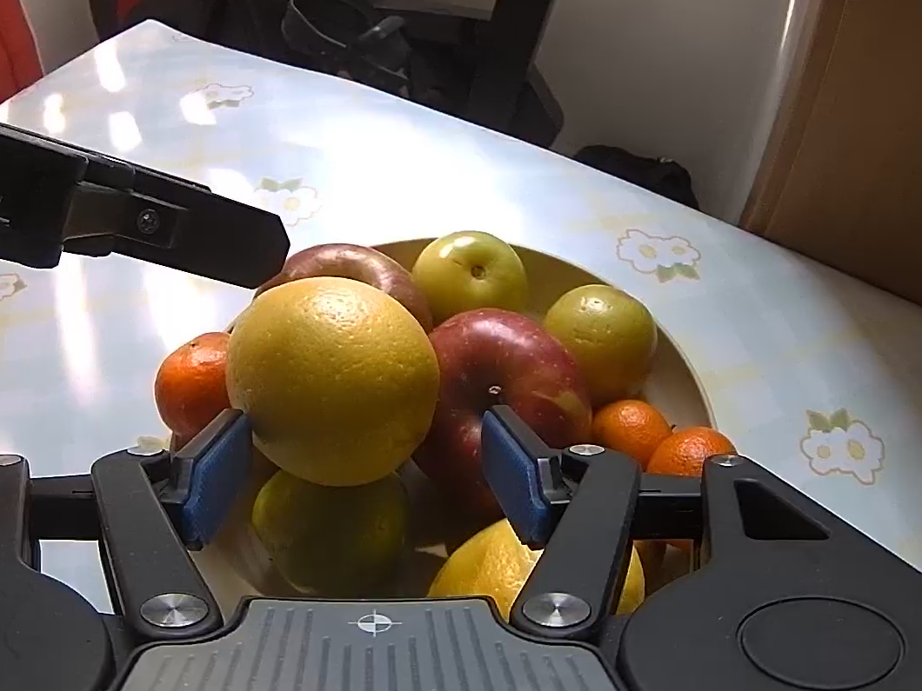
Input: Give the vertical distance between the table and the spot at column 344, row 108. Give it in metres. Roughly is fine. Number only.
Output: 0.00
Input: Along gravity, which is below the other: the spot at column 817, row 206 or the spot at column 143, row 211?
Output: spot at column 817, row 206
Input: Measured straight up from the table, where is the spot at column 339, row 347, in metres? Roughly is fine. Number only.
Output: 0.11
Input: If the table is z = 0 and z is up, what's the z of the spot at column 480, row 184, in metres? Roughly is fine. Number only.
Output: 0.00
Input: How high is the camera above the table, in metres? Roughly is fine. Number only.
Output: 0.22
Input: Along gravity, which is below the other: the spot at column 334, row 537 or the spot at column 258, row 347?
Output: spot at column 334, row 537
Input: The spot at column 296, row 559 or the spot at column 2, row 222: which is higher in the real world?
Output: spot at column 2, row 222
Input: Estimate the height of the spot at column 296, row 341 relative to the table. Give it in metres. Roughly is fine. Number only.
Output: 0.11
